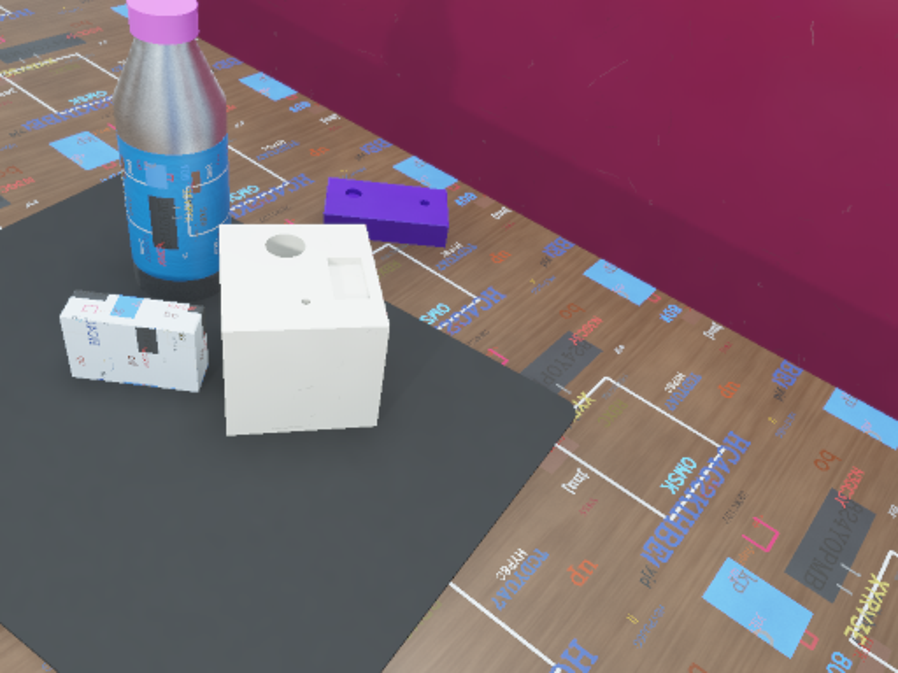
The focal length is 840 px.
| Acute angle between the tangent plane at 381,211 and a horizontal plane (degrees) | 2 degrees |
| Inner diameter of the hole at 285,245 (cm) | 1.9 cm |
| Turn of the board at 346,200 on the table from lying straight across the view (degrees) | 2 degrees |
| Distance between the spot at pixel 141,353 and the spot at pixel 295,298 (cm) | 8.3 cm |
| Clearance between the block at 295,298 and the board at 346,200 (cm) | 8.2 cm |
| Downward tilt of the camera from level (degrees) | 41 degrees |
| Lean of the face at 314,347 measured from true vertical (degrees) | 0 degrees |
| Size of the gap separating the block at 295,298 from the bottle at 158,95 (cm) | 2.5 cm |
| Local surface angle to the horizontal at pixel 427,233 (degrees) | 89 degrees |
